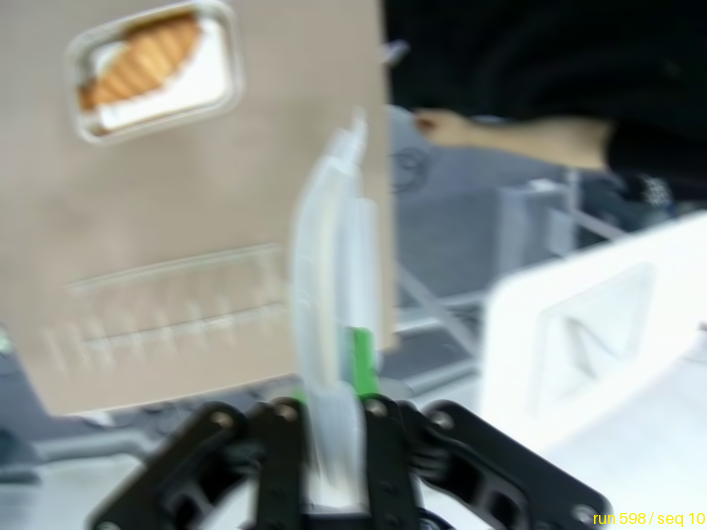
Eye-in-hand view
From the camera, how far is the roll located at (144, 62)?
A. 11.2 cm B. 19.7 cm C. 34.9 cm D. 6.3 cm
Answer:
C
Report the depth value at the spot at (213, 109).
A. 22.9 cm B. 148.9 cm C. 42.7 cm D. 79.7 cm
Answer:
C
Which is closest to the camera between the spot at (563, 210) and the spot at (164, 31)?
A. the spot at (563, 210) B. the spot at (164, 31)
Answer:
B
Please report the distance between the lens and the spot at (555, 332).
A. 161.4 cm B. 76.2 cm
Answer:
B
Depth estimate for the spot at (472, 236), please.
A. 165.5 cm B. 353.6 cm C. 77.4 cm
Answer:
A
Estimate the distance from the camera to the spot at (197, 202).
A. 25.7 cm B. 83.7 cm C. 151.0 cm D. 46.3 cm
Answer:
D
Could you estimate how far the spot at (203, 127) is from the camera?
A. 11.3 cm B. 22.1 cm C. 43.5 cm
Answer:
C
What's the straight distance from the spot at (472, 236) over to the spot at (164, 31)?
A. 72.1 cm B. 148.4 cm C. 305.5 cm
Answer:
B
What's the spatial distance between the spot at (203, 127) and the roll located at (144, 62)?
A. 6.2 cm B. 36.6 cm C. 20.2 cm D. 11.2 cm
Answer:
D
